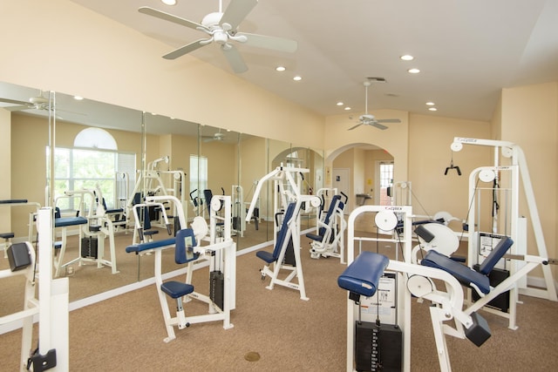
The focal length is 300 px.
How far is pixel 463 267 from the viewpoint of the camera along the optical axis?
2166mm

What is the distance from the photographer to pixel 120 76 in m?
3.40

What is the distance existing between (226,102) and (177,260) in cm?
314

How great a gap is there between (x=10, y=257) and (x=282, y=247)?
251 cm

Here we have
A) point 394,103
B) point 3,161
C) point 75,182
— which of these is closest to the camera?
point 3,161

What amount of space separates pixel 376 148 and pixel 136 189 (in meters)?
10.1

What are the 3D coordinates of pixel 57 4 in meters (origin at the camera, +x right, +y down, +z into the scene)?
(-2.09, -1.71, 2.85)

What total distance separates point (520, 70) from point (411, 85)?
4.75ft

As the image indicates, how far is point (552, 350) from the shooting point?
2418 mm

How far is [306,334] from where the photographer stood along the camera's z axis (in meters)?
2.58

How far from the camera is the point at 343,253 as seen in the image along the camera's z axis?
207 inches

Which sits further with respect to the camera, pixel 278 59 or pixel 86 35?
pixel 278 59

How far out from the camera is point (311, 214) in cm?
784

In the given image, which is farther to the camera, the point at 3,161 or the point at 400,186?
the point at 400,186

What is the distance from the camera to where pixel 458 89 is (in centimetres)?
448

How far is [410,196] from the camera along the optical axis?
6.55 meters

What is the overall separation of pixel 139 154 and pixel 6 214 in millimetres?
1347

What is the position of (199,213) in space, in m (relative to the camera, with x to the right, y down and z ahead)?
(-1.16, 0.41, 4.41)

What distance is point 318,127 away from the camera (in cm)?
771

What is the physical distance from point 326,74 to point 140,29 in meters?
2.65

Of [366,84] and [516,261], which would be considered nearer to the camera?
[516,261]

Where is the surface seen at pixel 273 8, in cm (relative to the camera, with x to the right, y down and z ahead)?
(-5, -170, 290)

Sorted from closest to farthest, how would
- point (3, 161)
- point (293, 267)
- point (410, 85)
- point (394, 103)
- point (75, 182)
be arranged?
1. point (3, 161)
2. point (75, 182)
3. point (293, 267)
4. point (410, 85)
5. point (394, 103)
